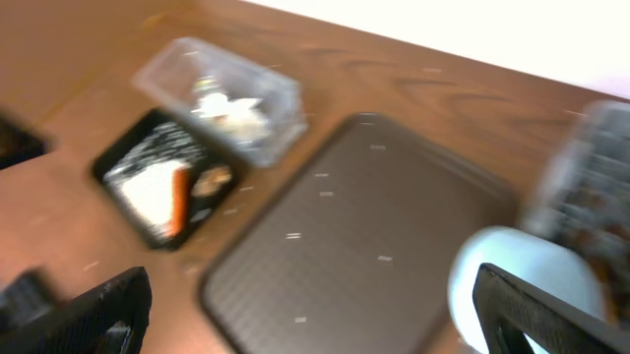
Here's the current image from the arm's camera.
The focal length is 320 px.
For alignment with the white bowl located at (x=536, y=260), what lateral step should the arm take? [millimetres] -> 178 millimetres right.
How far must the jaws travel forward to reach the level of the white bowl located at (x=536, y=260)? [millimetres] -> 131 millimetres.
